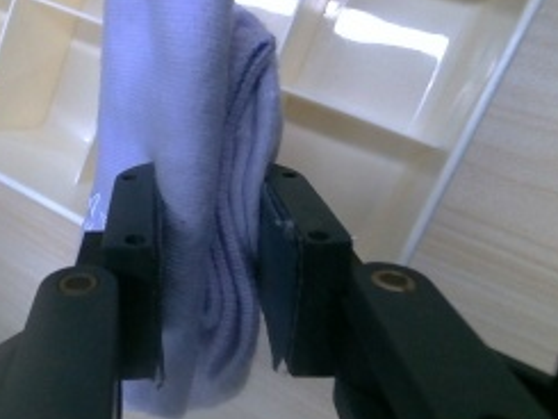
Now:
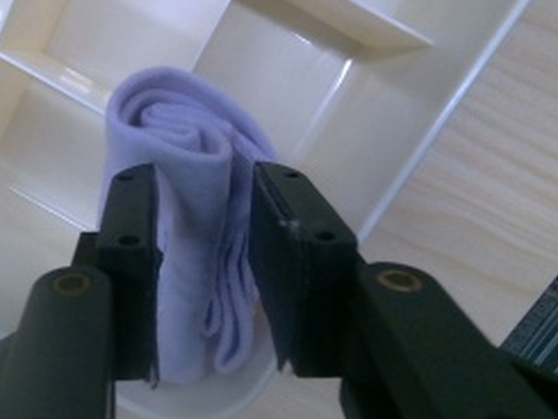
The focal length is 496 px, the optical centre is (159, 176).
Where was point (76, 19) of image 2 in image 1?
hidden
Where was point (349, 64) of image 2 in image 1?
[465, 14]
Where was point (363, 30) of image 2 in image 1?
out of view
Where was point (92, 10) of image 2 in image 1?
hidden
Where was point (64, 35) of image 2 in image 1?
hidden
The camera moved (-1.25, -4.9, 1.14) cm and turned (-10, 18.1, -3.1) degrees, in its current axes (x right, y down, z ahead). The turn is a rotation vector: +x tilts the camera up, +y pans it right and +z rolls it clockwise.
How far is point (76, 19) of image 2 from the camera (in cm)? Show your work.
Match in image 1: hidden, so can't triangulate
Estimated depth: about 19.1 cm
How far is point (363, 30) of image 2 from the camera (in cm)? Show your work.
Match in image 1: out of view, so can't triangulate
Estimated depth: about 16.3 cm
